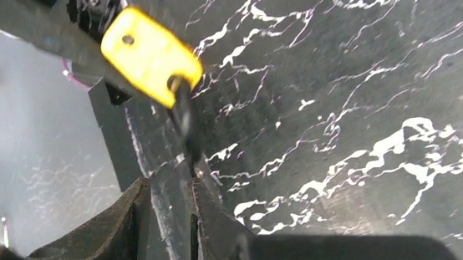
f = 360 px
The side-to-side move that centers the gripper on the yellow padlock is 0.9cm left.
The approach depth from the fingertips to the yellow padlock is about 4.9cm.
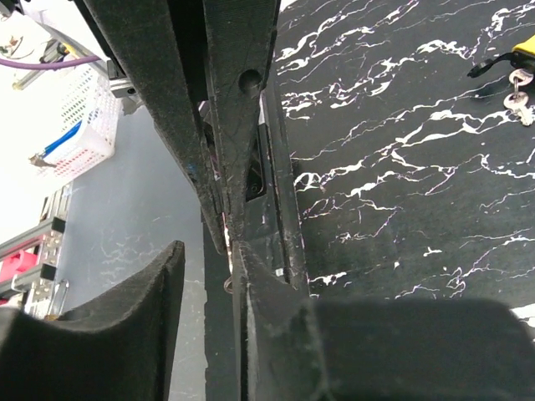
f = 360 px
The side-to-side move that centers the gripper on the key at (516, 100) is 30.5cm right.
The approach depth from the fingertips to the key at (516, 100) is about 22.7cm.
